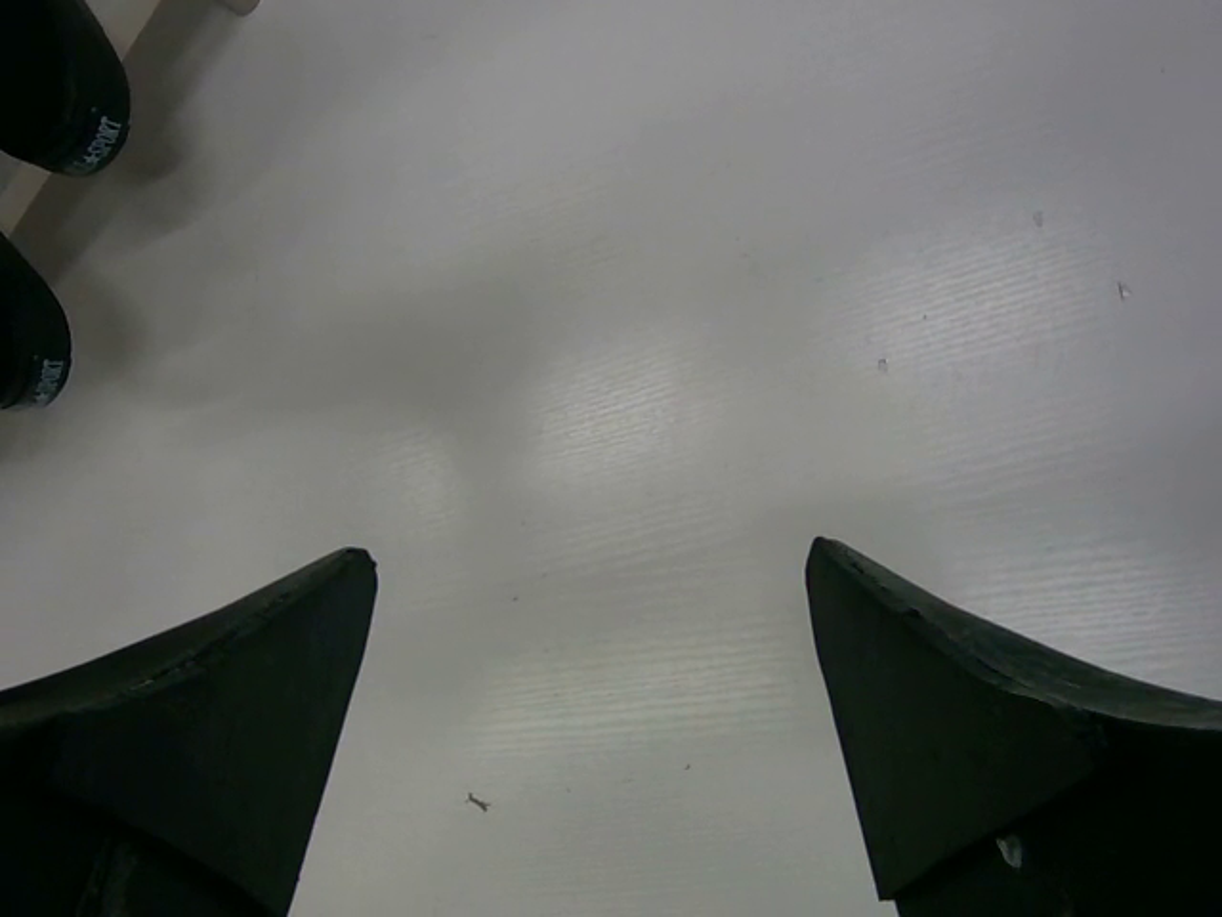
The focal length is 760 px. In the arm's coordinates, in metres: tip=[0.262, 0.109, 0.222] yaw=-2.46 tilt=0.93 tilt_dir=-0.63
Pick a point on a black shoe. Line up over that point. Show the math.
Black shoe: at (65, 100)
Where the gripper would land: (748, 510)
Offset right in the image: about -0.276 m
Offset up in the image: about 0.182 m
Image right, in the arm's axes = (cos(yaw), sin(yaw)) = (cos(-2.46), sin(-2.46)) = (-0.777, -0.630)
Image up, in the arm's axes = (-sin(yaw), cos(yaw)) = (0.630, -0.777)
Move = offset right * image right + offset up * image up = -0.276 * (-0.777, -0.630) + 0.182 * (0.630, -0.777) = (0.329, 0.032) m
New position = tip + move = (0.262, 0.109) + (0.329, 0.032) = (0.591, 0.141) m
Length of the move = sqrt(0.329^2 + 0.032^2) = 0.331 m
Already lined up (within 0.02 m)? 0.331 >= 0.02, so no
